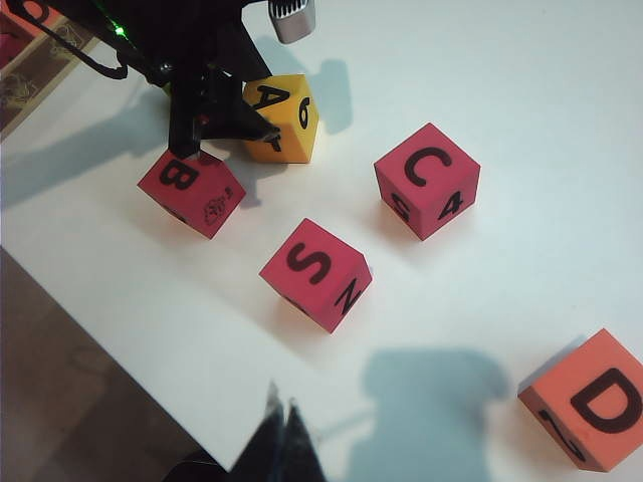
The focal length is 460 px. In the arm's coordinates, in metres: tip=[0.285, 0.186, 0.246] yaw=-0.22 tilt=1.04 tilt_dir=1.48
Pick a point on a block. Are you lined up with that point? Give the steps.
Block: at (586, 401)
Going straight down, the gripper lands at: (387, 458)
Gap right in the picture ≈ 0.107 m
Gap up in the picture ≈ 0.027 m
Picture right, in the arm's axes = (cos(yaw), sin(yaw)) = (cos(-0.22), sin(-0.22)) = (0.976, -0.218)
Picture up, in the arm's axes = (-sin(yaw), cos(yaw)) = (0.218, 0.976)
Move = gap right × picture right + gap up × picture up = 0.107 × (0.976, -0.218) + 0.027 × (0.218, 0.976) = (0.110, 0.003) m
Goal = tip + move = (0.285, 0.186) + (0.110, 0.003) = (0.395, 0.189) m
Length of the move = √(0.110² + 0.003²) = 0.110 m
Lined up (within 0.02 m)? 0.110 ≥ 0.02, so no
